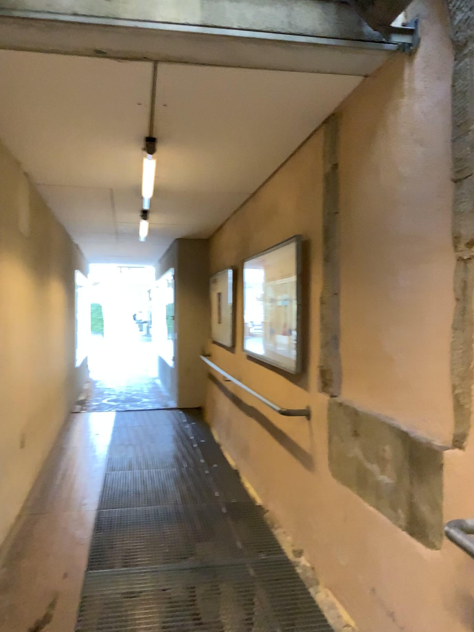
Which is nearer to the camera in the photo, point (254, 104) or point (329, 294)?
point (254, 104)

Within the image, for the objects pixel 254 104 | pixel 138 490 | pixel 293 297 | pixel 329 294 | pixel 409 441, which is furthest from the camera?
pixel 138 490

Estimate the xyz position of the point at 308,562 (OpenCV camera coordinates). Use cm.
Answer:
(42, 144, 321)

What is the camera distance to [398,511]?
7.28 ft

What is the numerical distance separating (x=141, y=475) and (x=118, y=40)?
3730 millimetres

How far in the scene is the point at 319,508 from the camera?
10.4ft

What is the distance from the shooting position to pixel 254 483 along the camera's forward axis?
14.7 ft

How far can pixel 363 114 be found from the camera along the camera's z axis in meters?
2.71

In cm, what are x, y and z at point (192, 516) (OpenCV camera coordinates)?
(-32, 145, 397)

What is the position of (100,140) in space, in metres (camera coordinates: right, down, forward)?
(-0.84, -1.08, 3.40)

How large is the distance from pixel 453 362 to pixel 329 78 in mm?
1462

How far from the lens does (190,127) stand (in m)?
3.19

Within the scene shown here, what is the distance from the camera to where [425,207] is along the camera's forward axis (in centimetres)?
212

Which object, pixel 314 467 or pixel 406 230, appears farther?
pixel 314 467

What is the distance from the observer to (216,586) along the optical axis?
9.77ft

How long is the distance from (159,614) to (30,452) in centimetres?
203

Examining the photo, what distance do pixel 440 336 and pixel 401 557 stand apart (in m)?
0.90

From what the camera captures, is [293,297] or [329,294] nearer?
[329,294]

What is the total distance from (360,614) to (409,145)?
211 centimetres

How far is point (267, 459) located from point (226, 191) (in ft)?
7.65

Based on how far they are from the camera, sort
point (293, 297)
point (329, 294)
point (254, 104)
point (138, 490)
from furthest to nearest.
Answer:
point (138, 490), point (293, 297), point (329, 294), point (254, 104)

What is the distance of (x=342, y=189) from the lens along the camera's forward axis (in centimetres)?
299

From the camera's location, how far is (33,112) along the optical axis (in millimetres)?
2973
